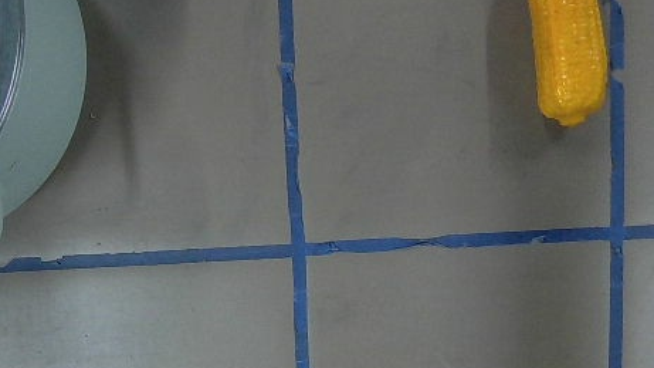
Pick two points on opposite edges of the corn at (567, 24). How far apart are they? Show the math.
Actual span ≈ 4.4 cm
Edge pixels: (533, 28), (603, 21)
Apparent span = √((603 − 533)² + (28 − 21)²) = 70 px
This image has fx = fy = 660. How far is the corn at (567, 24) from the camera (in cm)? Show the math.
Depth = focal length × actual span / apparent span = 660 × 4.4 / 70 = 41.5 cm
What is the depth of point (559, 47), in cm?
43.2
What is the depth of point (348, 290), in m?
0.48
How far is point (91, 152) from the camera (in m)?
0.47
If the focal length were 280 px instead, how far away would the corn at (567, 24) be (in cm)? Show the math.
Depth = focal length × actual span / apparent span = 280 × 4.4 / 70 = 17.6 cm
